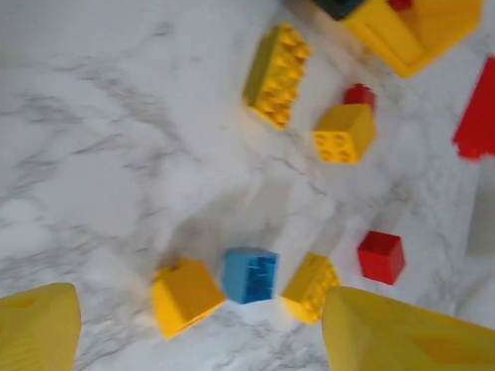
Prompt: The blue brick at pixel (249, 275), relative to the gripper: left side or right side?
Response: right

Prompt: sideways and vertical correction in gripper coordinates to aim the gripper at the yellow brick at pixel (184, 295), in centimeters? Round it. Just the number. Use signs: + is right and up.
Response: [-1, -9]

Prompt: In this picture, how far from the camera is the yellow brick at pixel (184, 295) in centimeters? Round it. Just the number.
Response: 21

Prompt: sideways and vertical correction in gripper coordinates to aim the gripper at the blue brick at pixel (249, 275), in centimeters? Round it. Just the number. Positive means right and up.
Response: [3, -11]

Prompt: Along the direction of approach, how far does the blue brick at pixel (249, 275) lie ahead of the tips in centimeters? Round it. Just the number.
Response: 13

